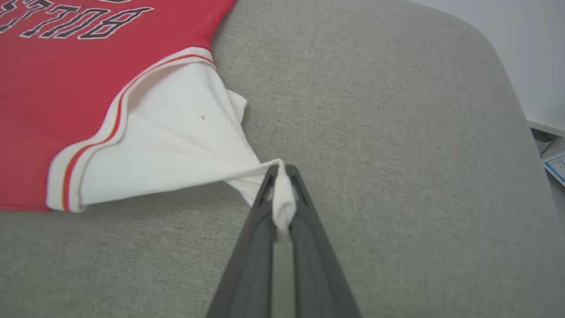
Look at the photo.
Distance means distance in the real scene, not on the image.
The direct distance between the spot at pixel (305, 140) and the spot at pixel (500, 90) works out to 25.1 cm.
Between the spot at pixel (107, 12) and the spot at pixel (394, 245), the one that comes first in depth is the spot at pixel (394, 245).
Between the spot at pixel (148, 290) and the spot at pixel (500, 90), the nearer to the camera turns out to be the spot at pixel (148, 290).
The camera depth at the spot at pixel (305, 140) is 17.8 cm.
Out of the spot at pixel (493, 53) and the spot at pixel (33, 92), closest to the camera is the spot at pixel (33, 92).
